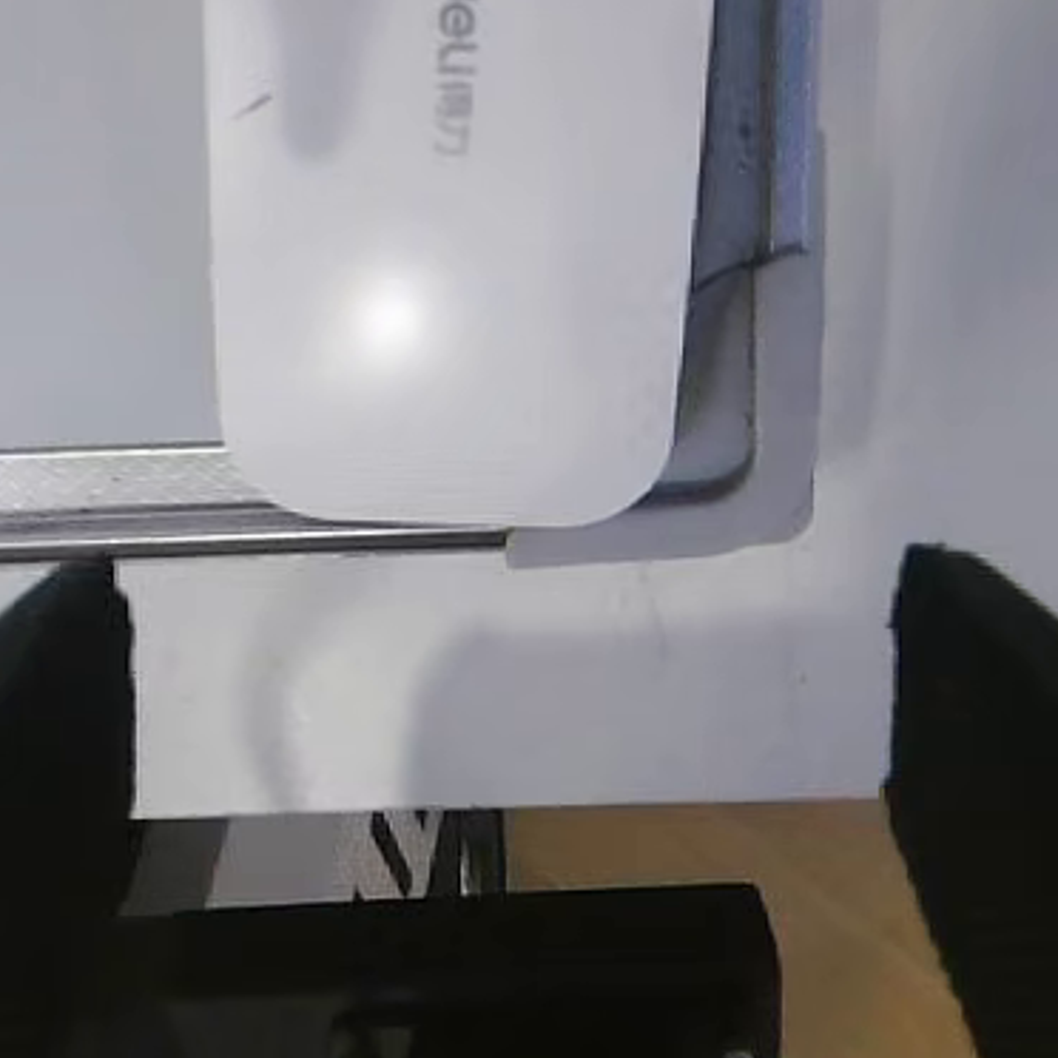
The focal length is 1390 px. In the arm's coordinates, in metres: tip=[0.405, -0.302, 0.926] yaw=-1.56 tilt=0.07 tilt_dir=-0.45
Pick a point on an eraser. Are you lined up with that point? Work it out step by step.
Eraser: pixel (462, 92)
Going straight down, the gripper lands at: (482, 353)
Offset right in the picture ≈ -0.003 m
Offset up in the picture ≈ 0.034 m
Picture right, in the arm's axes = (cos(yaw), sin(yaw)) = (cos(-1.56), sin(-1.56)) = (0.011, -1.000)
Picture up, in the arm's axes = (-sin(yaw), cos(yaw)) = (1.000, 0.011)
Move = offset right * picture right + offset up * picture up = -0.003 * (0.011, -1.000) + 0.034 * (1.000, 0.011) = (0.034, 0.003) m
New position = tip + move = (0.405, -0.302) + (0.034, 0.003) = (0.439, -0.299) m
Length of the move = sqrt(0.034^2 + 0.003^2) = 0.034 m
Lined up (within 0.02 m)? 0.034 >= 0.02, so no
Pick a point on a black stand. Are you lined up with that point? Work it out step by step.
Black stand: pixel (462, 971)
Going straight down, the gripper lands at: (482, 353)
Offset right in the picture ≈ -0.004 m
Offset up in the picture ≈ -0.144 m
Picture right, in the arm's axes = (cos(yaw), sin(yaw)) = (cos(-1.56), sin(-1.56)) = (0.011, -1.000)
Picture up, in the arm's axes = (-sin(yaw), cos(yaw)) = (1.000, 0.011)
Move = offset right * picture right + offset up * picture up = -0.004 * (0.011, -1.000) + (-0.144) * (1.000, 0.011) = (-0.144, 0.002) m
New position = tip + move = (0.405, -0.302) + (-0.144, 0.002) = (0.261, -0.300) m
Length of the move = sqrt((-0.144)^2 + 0.002^2) = 0.144 m
Lined up (within 0.02 m)? 0.144 >= 0.02, so no
